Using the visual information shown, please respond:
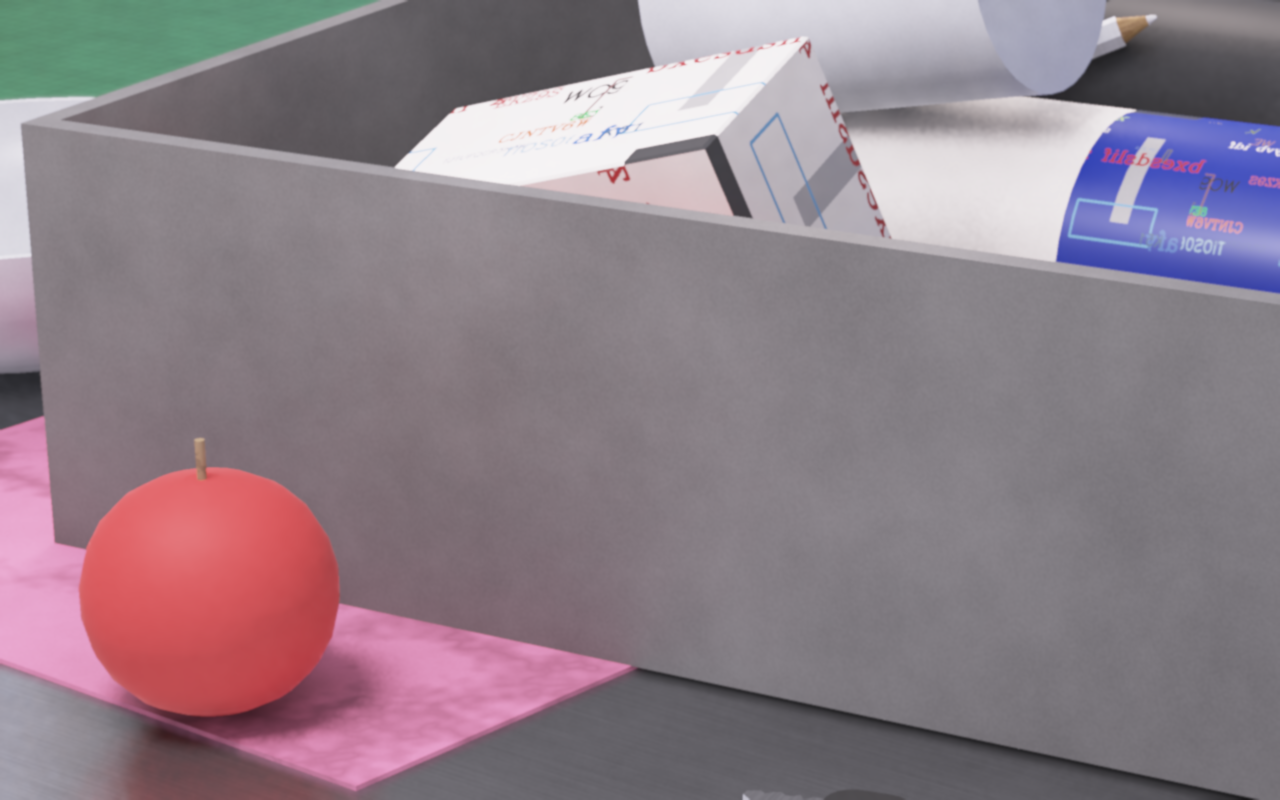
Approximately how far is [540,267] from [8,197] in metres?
0.431

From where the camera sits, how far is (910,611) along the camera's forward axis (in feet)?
3.281

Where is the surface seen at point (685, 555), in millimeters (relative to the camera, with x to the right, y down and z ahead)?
(11, 39, 1033)

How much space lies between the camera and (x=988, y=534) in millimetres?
981

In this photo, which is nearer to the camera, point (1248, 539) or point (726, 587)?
point (1248, 539)

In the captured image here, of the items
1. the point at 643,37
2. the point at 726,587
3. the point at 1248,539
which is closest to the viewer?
the point at 1248,539

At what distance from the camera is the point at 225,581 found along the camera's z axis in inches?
39.28

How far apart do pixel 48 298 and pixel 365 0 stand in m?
3.895

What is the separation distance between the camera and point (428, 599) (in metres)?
1.083

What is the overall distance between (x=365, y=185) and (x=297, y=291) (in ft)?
0.130

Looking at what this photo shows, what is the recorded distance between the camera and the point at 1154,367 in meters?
0.944

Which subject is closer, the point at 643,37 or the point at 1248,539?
the point at 1248,539

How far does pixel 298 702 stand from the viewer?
1.036m

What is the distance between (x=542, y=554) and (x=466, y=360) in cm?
5.3

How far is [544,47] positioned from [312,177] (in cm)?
25.5

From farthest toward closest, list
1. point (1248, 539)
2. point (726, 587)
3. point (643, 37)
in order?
point (643, 37) → point (726, 587) → point (1248, 539)

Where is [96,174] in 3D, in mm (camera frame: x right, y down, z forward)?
(-145, -60, 1105)

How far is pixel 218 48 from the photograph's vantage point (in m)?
4.778

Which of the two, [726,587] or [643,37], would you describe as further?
[643,37]

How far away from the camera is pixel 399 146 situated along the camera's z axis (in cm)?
125.0

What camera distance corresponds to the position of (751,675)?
3.386 ft

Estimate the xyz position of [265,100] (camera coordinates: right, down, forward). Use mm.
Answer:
(-107, -86, 1192)

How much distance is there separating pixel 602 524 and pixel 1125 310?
16.5cm
